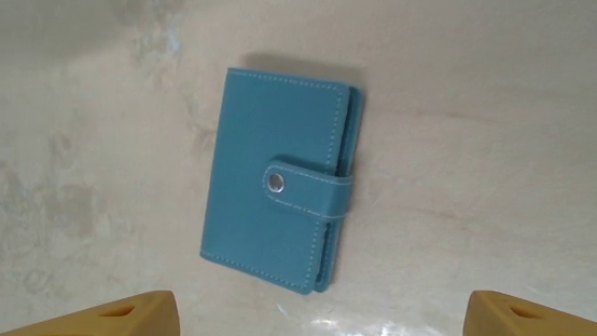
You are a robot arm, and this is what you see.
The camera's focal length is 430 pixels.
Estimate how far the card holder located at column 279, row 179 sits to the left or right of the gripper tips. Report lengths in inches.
0.8 inches left
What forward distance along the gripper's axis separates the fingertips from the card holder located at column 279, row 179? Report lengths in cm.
approximately 11.1 centimeters
